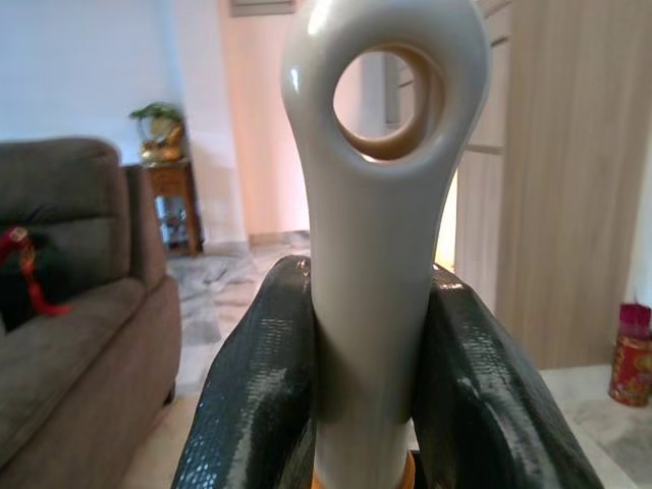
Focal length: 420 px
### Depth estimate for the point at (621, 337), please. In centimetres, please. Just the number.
122.8

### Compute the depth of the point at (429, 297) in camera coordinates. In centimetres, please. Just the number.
7.3

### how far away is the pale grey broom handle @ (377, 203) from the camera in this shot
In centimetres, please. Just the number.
6.1

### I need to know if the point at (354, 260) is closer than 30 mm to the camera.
no

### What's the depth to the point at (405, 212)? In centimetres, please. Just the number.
6.1

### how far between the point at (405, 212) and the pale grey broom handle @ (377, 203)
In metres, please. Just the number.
0.005

